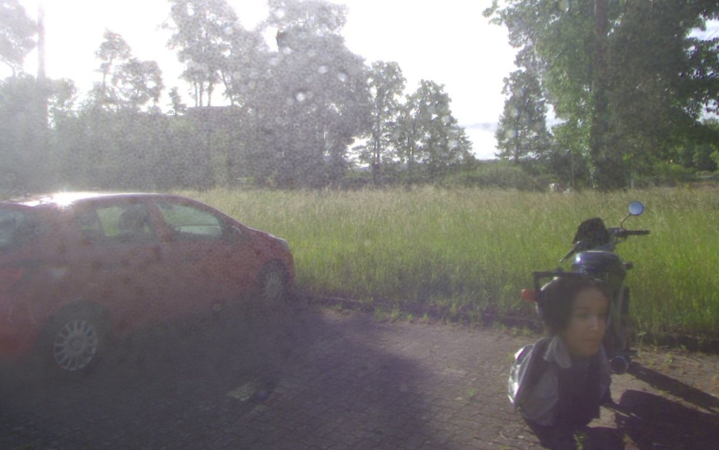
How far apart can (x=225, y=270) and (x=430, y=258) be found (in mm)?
2707

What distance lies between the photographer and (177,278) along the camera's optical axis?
218 inches

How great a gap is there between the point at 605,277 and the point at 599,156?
2104 cm

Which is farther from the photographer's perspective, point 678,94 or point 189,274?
point 678,94

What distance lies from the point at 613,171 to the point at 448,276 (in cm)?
2278

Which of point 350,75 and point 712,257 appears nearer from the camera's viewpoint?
point 712,257

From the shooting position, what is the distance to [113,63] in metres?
75.2

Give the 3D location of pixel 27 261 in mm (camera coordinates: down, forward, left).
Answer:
(265, 4404, 2546)

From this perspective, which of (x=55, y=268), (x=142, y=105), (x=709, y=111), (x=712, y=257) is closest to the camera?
(x=55, y=268)

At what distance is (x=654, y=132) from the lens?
1821cm

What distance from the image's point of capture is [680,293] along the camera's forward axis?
576 cm

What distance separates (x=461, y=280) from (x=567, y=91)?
23511mm

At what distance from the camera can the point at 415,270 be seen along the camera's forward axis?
7.39 m

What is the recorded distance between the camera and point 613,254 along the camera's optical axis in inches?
174

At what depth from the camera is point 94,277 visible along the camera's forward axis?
4.80 m

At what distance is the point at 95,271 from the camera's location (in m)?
4.81

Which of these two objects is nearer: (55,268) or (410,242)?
(55,268)

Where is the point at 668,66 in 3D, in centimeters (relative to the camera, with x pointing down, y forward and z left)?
(-468, 1770, -950)

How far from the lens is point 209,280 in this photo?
5.90m

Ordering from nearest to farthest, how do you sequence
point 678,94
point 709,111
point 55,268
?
point 55,268, point 678,94, point 709,111

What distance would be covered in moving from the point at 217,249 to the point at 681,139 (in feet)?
91.2

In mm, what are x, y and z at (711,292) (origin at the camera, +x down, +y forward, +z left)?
(621, 5739, -3410)

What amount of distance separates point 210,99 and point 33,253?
52.8m
